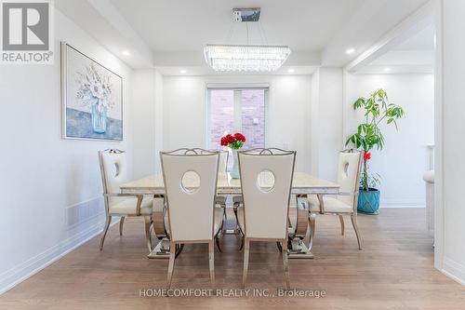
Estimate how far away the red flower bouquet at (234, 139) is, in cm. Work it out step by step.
Edges: (219, 141), (245, 141)
True size ≈ 26.5 cm
Size in pixels = 245 - 219 = 26 px
Focal length ≈ 260 px
Depth = focal length * true size / size in pixels = 260 * 26.5 / 26 = 265.0 cm
